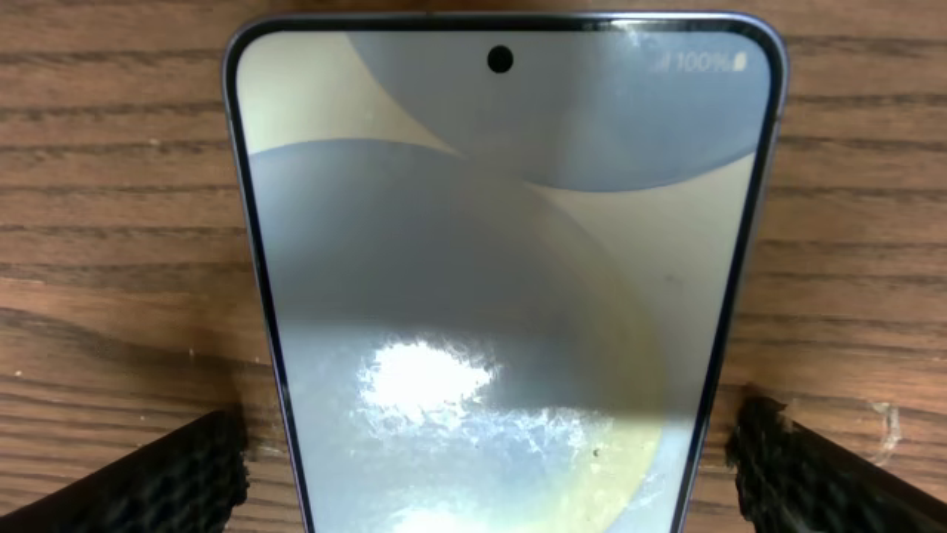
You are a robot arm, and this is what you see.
Which horizontal and vertical shift centers the end effector on the phone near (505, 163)? Give it in centimetres. Reply in plain English.
Answer:
Lining up the fingers on the phone means moving them 0.5 cm to the right and 5.5 cm up.
